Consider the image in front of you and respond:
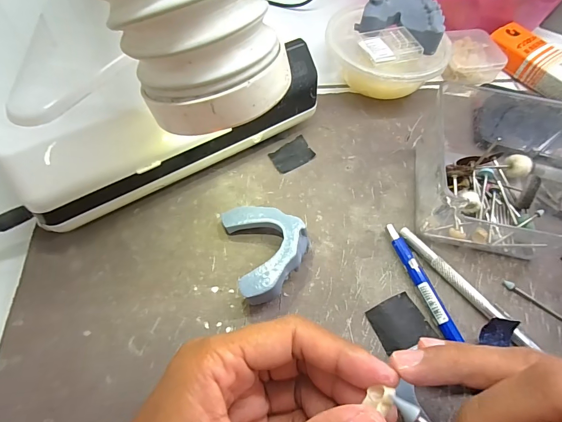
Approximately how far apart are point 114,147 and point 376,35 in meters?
0.220

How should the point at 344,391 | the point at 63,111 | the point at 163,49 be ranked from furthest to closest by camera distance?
1. the point at 63,111
2. the point at 344,391
3. the point at 163,49

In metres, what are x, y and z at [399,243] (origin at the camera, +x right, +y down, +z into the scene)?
(0.078, 0.021, 0.228)

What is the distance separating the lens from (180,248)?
23.1cm

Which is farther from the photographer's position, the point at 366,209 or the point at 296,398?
the point at 366,209

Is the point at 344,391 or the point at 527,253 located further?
the point at 527,253

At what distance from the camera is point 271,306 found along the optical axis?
0.705ft

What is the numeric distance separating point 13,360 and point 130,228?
0.090 meters

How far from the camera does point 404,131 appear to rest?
0.942 ft

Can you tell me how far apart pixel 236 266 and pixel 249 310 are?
2.9cm

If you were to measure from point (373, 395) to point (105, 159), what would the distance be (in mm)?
177

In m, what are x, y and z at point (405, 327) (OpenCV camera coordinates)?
(0.075, 0.069, 0.208)

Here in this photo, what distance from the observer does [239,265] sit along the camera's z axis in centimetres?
22.7

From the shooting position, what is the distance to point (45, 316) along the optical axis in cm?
20.5

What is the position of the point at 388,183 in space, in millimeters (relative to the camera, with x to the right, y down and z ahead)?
(82, -21, 262)

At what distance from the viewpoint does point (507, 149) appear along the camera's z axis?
26.4cm

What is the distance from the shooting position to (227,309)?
0.700 ft

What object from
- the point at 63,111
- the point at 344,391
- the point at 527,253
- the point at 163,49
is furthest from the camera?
the point at 527,253

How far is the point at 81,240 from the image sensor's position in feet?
0.752

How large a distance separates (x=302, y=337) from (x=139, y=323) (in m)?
0.110

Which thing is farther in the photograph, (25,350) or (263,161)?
(263,161)

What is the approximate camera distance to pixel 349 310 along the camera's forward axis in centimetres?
21.5

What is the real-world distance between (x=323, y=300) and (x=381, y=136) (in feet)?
0.482
